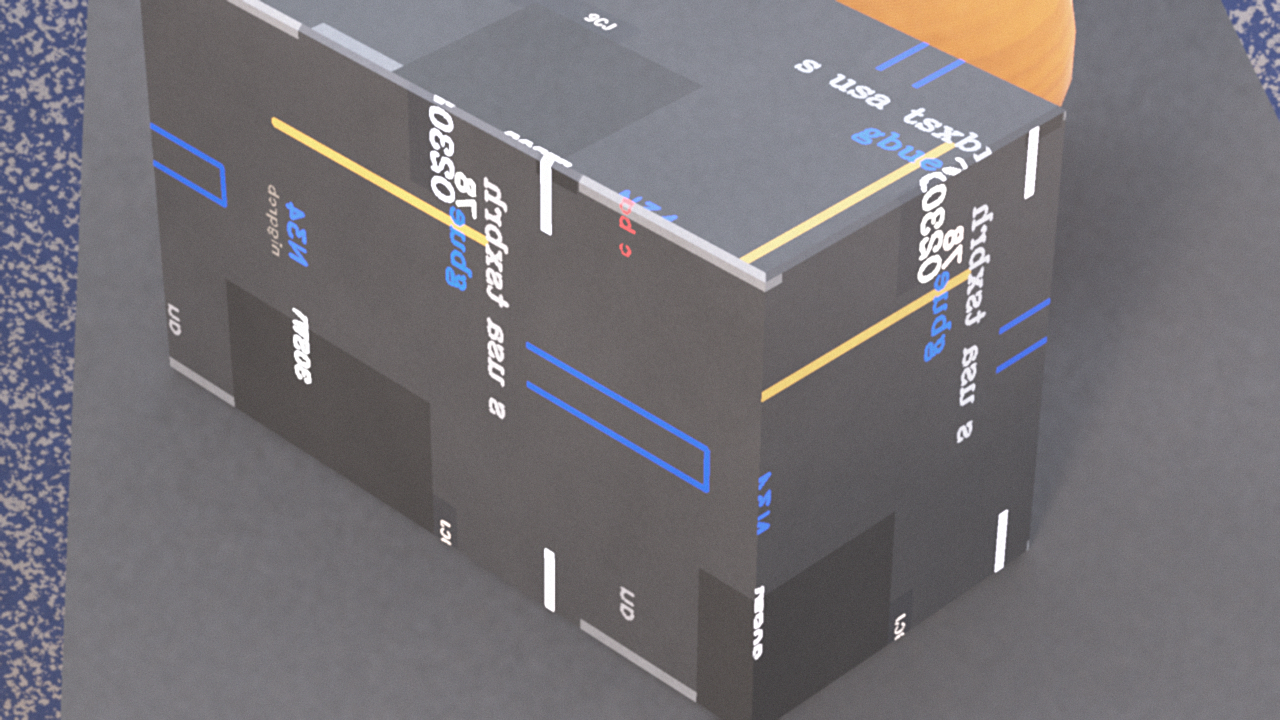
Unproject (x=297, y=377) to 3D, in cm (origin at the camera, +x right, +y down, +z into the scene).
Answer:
(-5.4, 0.3, 56.9)

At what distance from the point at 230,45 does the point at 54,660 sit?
744mm

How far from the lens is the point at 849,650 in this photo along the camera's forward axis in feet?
1.74

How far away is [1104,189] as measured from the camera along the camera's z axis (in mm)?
644

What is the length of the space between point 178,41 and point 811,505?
0.414ft

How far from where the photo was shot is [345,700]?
0.53 meters

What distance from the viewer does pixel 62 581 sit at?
123.7 cm

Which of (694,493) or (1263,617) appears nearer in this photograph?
(694,493)

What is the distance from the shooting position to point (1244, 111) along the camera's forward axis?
0.67m

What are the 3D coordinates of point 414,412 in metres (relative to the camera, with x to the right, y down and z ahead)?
(-0.034, 0.008, 0.549)

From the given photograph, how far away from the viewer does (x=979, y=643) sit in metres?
0.54

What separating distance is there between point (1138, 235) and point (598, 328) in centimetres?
15.7

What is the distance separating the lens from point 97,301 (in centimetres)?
61.2

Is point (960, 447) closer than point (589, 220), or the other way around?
point (589, 220)

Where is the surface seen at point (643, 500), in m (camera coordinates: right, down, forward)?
(0.001, 0.020, 0.515)

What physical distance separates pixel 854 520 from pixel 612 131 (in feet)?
0.21

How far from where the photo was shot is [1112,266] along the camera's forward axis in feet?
2.04

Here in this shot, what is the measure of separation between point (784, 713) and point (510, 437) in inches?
2.25

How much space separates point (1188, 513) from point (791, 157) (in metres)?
0.11

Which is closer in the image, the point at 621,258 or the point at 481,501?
the point at 621,258

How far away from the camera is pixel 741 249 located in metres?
0.48
